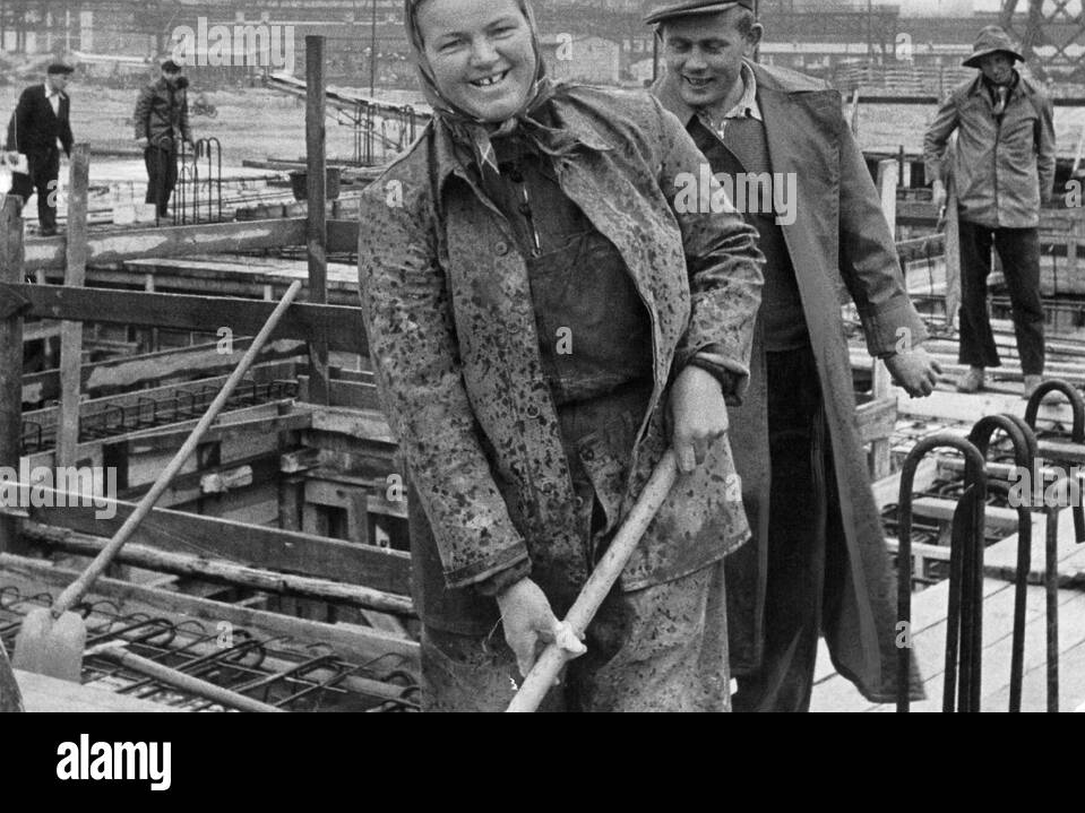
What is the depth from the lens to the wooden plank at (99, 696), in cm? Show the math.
Edges: (16, 679), (183, 710)
Real size parallel to the image plane ≈ 32.8 cm
Size in the image = sqrt((183 - 16)^2 + (710 - 679)^2) = 170 px
Focal length ≈ 1690 px
Depth = focal length * real size / size in the image = 1690 * 32.8 / 170 = 326.1 cm
